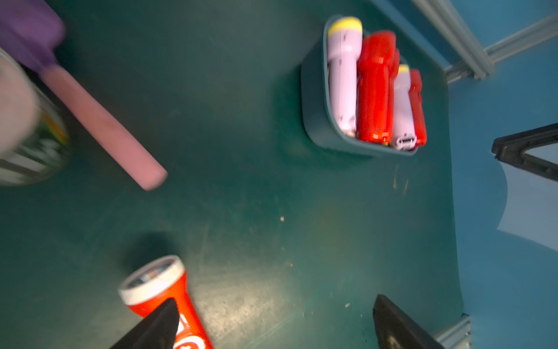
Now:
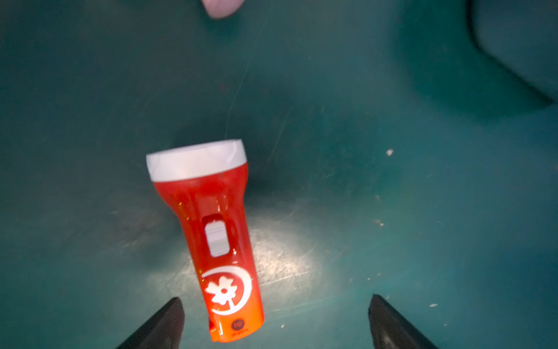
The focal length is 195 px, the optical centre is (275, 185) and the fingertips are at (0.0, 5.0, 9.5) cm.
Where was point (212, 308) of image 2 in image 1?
out of view
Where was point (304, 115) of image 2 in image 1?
[218, 218]
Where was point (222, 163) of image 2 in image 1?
[169, 280]
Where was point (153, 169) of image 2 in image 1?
[126, 298]
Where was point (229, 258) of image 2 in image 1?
[185, 332]
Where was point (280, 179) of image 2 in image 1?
[212, 262]
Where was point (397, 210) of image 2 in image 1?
[299, 251]
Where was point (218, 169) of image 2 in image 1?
[168, 284]
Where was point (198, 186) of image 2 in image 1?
[157, 299]
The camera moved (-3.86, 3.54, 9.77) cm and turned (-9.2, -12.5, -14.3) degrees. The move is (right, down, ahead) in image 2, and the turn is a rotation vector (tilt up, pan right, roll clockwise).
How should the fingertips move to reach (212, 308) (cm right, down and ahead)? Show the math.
Match in image 1: out of view, so can't triangulate
Depth ≈ 10.7 cm
Right of the camera ≈ -3.5 cm
Down from the camera ≈ 6.3 cm
Offset = (right, down, depth) − fingertips = (-3.5, 6.3, 10.7) − (0.0, 5.0, 9.5) = (-3.5, 1.3, 1.2) cm
Would the fingertips close on that exact spot? maybe
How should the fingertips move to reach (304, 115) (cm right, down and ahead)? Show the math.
Match in image 1: (218, 218)
Lens distortion: small, but non-square pixels can throw off triangulation
Depth ≈ 14.4 cm
Right of the camera ≈ 2.1 cm
Down from the camera ≈ -4.8 cm
Offset = (right, down, depth) − fingertips = (2.1, -4.8, 14.4) − (0.0, 5.0, 9.5) = (2.1, -9.8, 4.9) cm
Would the fingertips close on that exact spot? no
